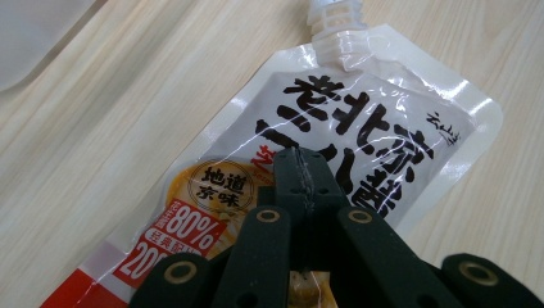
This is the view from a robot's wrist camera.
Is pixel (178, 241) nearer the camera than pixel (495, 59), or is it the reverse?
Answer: Pixel (178, 241).
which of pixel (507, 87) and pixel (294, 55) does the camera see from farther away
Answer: Pixel (507, 87).
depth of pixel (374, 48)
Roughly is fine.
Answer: 113 mm.
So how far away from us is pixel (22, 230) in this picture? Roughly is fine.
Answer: 96 mm.
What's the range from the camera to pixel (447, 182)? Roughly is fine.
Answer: 123 mm.
